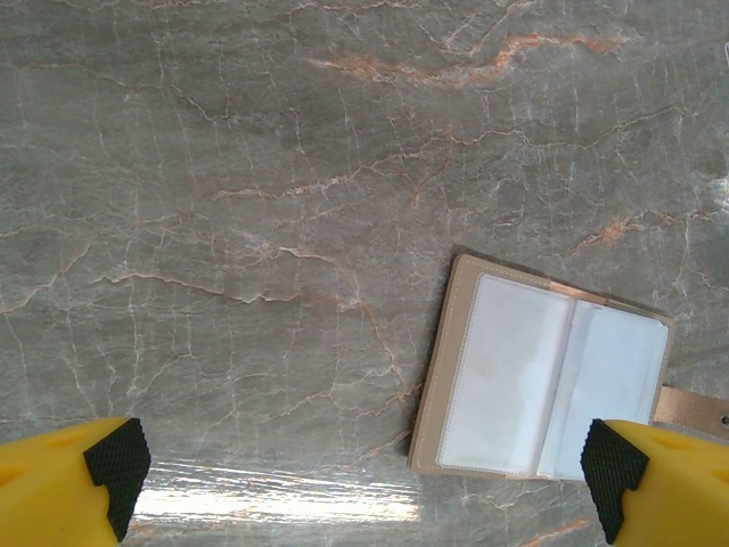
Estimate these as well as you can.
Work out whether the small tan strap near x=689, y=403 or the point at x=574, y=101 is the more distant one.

Between the small tan strap near x=689, y=403 and the point at x=574, y=101, the more distant from the lens is the small tan strap near x=689, y=403.

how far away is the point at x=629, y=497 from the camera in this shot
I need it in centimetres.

From the viewpoint of this photo, the point at x=629, y=497 is 8 cm away.

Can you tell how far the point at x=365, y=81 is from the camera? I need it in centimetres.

Looking through the camera, the point at x=365, y=81 is about 19 cm away.

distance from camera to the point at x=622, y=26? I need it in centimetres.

The point at x=622, y=26 is at a depth of 24 cm.

